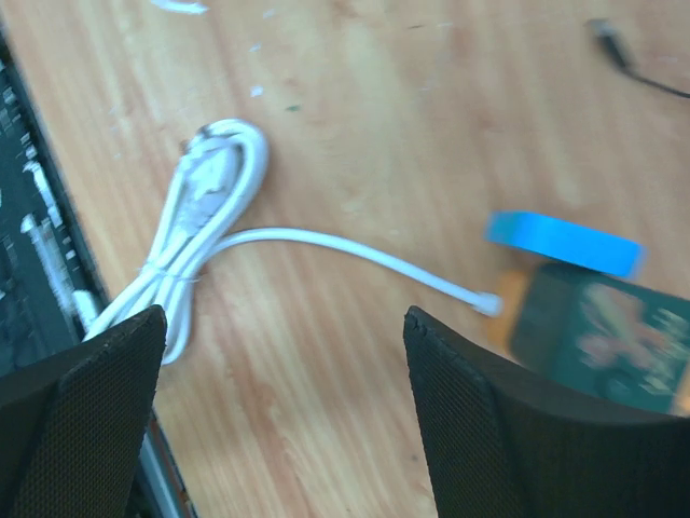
The point at [652, 139] — depth in millimeters? Roughly is fine. Spell it out.
two hundred ninety-two millimetres
The point at [171, 165] — depth in millimeters? Roughly is fine. Spell it out.
two hundred eighty-four millimetres
The point at [626, 149] — depth in millimeters? Roughly is fine. Spell it out.
two hundred ninety-two millimetres
The point at [217, 447] — depth in millimeters? Roughly is fine. Spell it out.
three hundred one millimetres
The point at [675, 304] — depth in millimeters? Roughly is fine. Spell it out.
two hundred seven millimetres
The point at [508, 138] — depth in millimeters? Roughly is fine. Spell it out.
two hundred ninety millimetres
At what distance from the camera does the point at [32, 249] appear in millimeters? Roughly is fine. Spell it out.
two hundred eighty-seven millimetres
